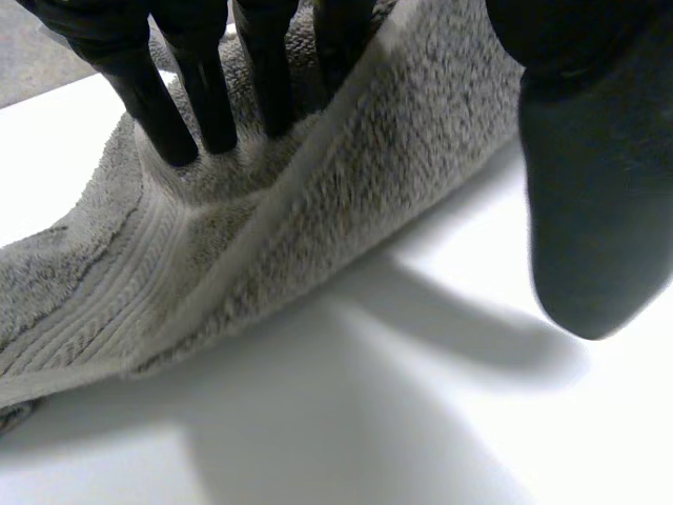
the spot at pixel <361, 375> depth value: 218 mm
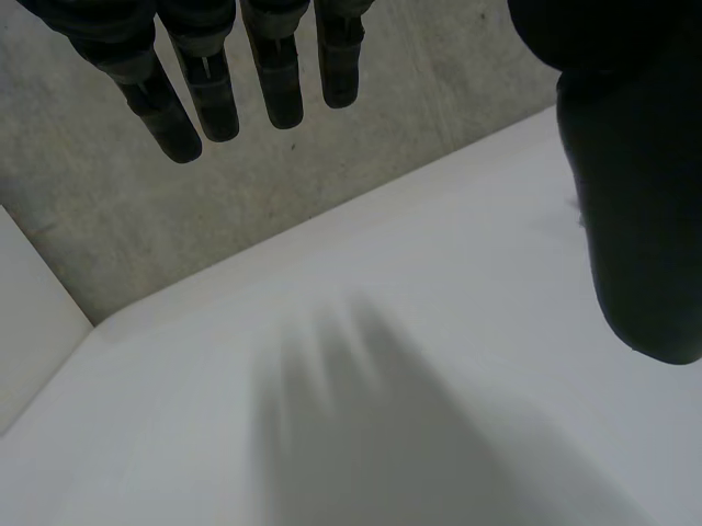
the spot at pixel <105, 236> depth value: 571 mm
